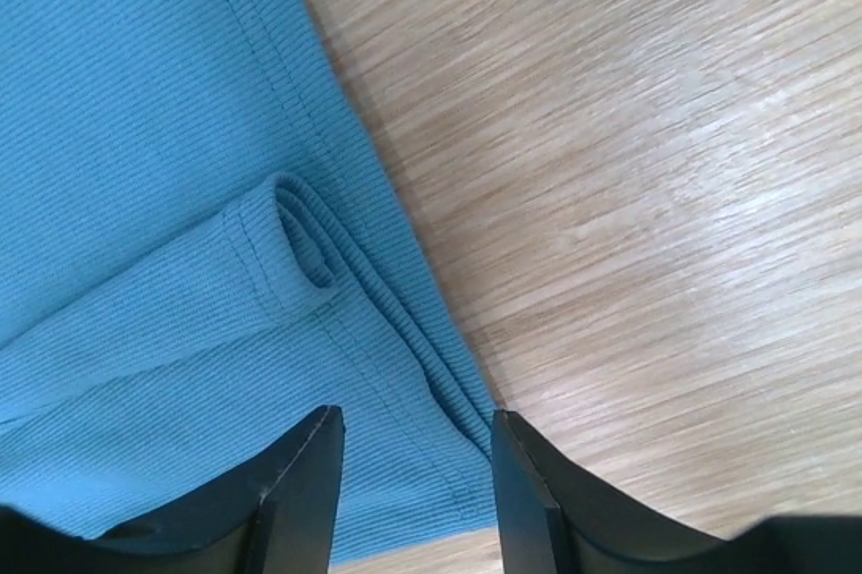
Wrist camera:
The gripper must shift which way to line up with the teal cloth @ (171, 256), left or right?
Left, no doubt.
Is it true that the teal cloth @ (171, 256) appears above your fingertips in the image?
Yes.
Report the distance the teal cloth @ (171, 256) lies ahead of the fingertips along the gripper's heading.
Approx. 4.3 centimeters.
